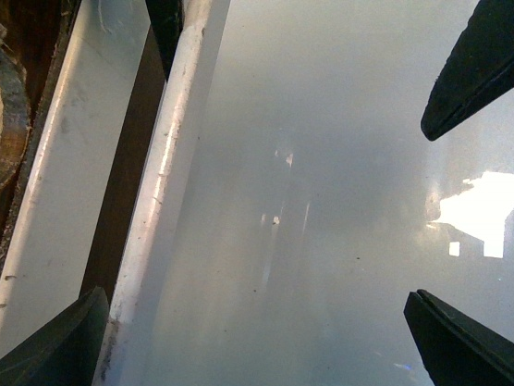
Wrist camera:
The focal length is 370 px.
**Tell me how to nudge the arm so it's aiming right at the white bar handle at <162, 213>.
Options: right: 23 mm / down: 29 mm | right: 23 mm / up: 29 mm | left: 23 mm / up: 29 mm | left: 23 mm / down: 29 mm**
left: 23 mm / up: 29 mm

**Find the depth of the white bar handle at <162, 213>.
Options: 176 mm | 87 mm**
87 mm

